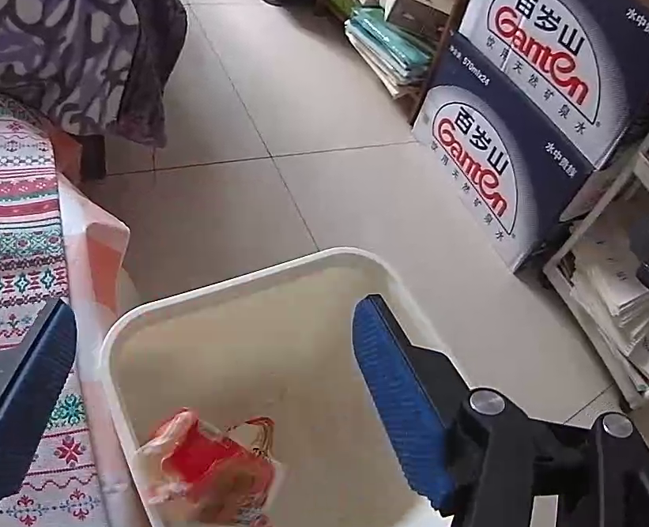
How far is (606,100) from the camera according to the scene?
0.58 m

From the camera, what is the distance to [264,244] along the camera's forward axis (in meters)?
0.69

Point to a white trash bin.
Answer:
(228, 291)

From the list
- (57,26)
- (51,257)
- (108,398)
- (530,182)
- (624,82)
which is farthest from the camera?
(530,182)

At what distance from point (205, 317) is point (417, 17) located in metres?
0.79

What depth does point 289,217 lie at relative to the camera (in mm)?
738

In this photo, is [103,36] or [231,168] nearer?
[103,36]

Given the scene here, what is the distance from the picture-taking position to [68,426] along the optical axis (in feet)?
0.77

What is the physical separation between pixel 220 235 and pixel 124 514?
1.632 ft

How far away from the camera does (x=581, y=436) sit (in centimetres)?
8.3

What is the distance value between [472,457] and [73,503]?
0.744 ft

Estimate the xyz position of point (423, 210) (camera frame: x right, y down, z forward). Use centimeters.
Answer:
(17.3, -8.7, 83.4)

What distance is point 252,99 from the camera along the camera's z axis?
2.926 feet

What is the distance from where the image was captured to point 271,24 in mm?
1101

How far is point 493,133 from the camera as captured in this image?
0.77 meters

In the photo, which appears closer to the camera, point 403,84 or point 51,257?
point 51,257

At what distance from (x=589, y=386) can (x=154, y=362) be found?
692mm

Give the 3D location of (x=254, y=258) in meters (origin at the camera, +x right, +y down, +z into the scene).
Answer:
(-0.097, -0.006, 0.676)
